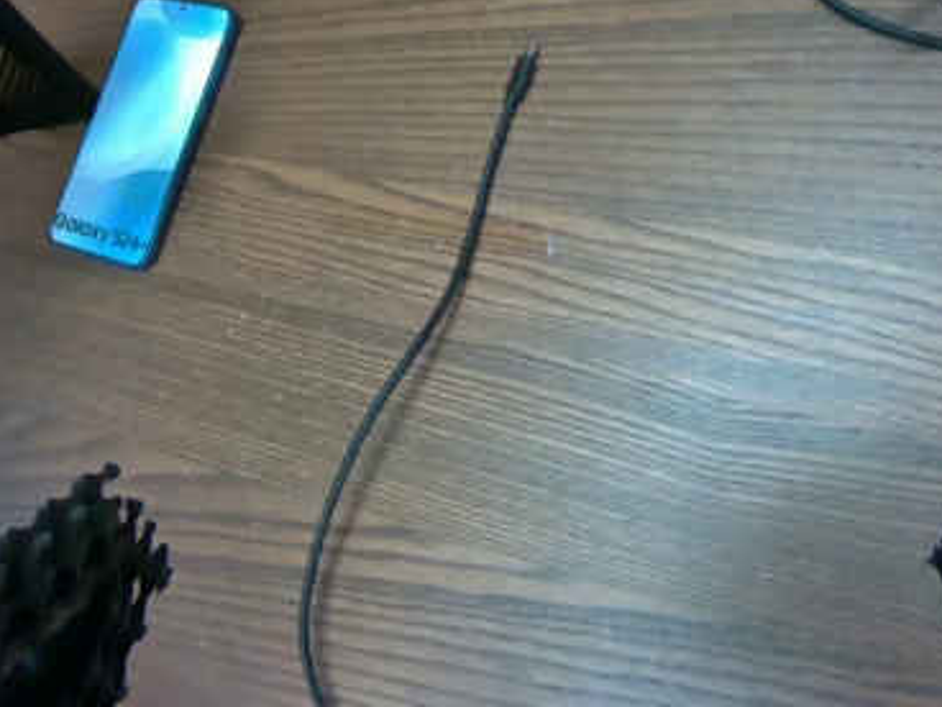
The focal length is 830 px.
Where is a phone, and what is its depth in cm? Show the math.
Position in the image: (167, 75)
Edges: (99, 256), (193, 1)
Span in the image = sqrt((193 - 99)**2 + (256 - 1)**2) = 272 px
Real span ~ 15.6 cm
Distance = focal length * real span / span in the image = 830 * 15.6 / 272 = 47.6 cm
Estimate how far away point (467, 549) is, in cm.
38.3
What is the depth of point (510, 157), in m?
0.421
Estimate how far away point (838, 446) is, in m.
0.352
